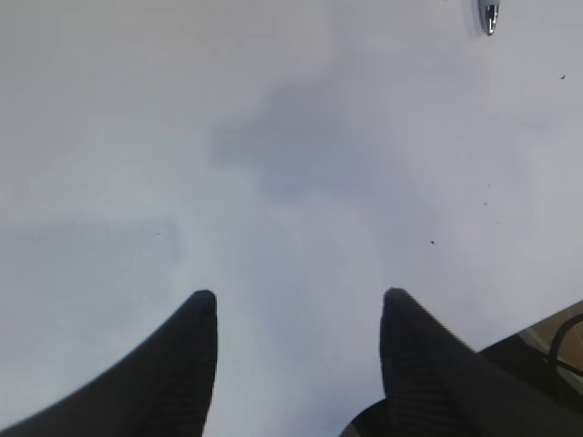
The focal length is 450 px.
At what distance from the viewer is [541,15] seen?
0.864 feet

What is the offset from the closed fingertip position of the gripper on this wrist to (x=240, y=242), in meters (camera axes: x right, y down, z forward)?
(-0.029, -0.011, 0.113)

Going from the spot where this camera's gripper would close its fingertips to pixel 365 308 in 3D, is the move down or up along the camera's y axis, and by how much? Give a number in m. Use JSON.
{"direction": "down", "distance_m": 0.024}

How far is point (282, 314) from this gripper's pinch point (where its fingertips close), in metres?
0.116

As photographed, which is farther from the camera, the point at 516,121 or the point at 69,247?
the point at 516,121

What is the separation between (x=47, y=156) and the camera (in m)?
0.223

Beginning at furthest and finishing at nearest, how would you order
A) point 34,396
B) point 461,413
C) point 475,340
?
point 475,340, point 34,396, point 461,413

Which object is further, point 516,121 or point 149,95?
point 516,121

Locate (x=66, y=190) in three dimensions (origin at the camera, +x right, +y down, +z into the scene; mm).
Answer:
(-111, -6, 224)

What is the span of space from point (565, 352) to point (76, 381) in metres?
0.262

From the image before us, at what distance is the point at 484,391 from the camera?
7.3 centimetres

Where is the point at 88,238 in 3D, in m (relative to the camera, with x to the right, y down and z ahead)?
(-0.100, 0.018, 0.224)

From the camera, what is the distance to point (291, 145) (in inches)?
9.44

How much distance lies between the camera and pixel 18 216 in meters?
0.220

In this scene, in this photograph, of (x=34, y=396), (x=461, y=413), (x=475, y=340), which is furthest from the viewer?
(x=475, y=340)

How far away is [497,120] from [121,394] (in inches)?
9.69

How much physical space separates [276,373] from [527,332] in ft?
0.465

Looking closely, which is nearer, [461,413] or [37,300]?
[461,413]

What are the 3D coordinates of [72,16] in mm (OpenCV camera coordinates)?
(-111, -95, 229)

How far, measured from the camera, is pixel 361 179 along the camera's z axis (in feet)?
0.799

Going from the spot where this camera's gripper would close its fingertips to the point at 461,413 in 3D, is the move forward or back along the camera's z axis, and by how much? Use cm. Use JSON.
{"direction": "back", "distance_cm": 5.1}

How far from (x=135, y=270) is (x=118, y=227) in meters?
0.023

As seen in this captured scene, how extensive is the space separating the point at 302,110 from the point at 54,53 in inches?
5.05

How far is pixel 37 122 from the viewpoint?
224 millimetres

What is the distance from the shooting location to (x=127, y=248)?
0.741ft

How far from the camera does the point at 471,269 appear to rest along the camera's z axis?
0.249m

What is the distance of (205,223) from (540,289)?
19.0 cm
